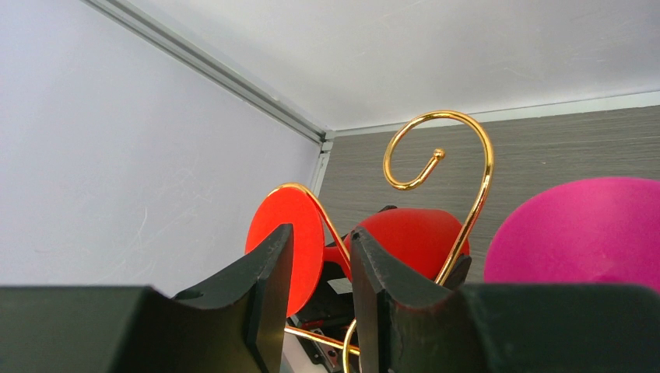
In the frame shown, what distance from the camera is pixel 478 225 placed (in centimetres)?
48.4

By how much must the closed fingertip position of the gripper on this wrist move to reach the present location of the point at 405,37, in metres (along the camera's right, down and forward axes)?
(0.107, -0.219, 0.290)

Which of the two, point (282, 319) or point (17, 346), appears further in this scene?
point (282, 319)

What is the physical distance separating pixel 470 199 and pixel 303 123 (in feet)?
1.394

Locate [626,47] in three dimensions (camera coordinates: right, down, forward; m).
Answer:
(0.325, -0.155, 0.360)

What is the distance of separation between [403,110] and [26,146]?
592 millimetres

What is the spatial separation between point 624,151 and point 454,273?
32.2 cm

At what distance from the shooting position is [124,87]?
1.805 ft

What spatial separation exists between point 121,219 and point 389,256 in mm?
580

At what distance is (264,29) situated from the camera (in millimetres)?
506

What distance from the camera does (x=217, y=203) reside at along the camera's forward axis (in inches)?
26.51

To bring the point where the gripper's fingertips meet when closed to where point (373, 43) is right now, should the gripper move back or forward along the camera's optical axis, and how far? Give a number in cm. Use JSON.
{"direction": "forward", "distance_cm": 31.8}

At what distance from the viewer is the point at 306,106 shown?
721mm

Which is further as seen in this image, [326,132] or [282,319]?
[326,132]

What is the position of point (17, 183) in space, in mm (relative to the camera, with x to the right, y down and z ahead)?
(-430, -10, 465)

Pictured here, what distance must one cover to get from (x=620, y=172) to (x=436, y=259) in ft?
1.029

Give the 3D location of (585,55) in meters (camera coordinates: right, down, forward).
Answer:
(0.301, -0.157, 0.386)

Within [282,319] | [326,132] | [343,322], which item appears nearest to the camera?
[282,319]

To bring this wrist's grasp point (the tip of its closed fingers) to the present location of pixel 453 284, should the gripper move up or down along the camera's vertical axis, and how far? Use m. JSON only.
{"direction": "down", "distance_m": 0.051}

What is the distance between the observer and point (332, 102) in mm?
667

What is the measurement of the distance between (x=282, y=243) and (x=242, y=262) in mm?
21

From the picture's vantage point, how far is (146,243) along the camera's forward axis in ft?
1.922

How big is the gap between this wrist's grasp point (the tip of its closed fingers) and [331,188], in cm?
57.2

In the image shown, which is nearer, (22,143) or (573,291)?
(573,291)

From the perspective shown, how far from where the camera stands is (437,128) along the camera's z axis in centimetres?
59.0

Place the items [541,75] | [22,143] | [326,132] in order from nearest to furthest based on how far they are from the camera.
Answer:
[541,75], [22,143], [326,132]

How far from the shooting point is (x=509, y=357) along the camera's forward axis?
0.029 metres
